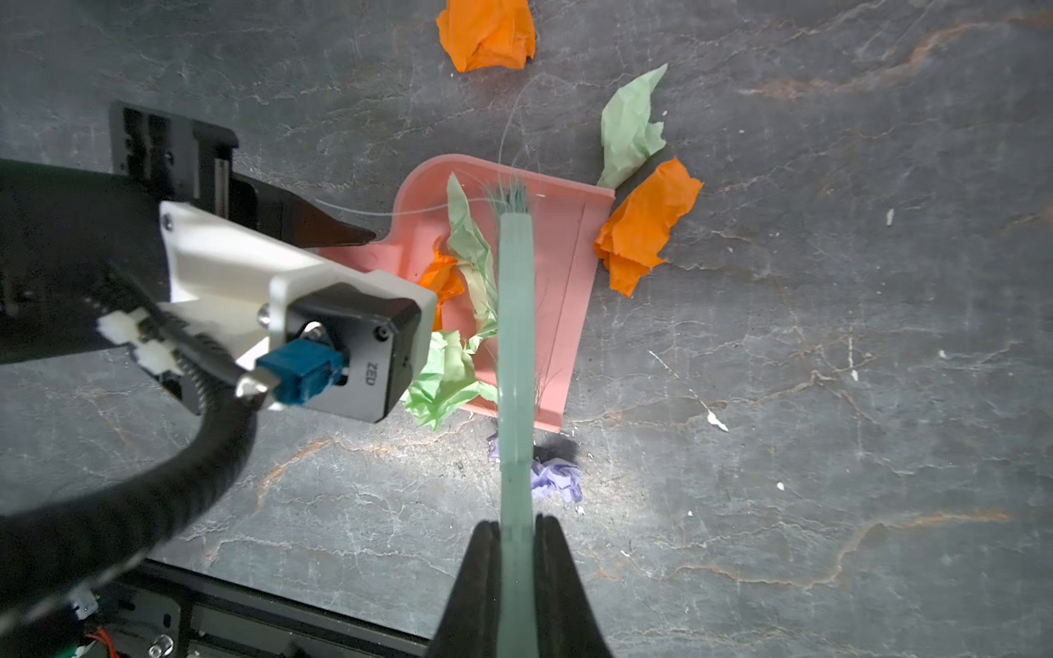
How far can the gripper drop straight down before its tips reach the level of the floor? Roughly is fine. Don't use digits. fifteen centimetres
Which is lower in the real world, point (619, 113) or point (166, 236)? point (619, 113)
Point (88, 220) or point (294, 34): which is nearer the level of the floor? point (294, 34)
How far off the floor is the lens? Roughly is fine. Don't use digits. twenty-four centimetres
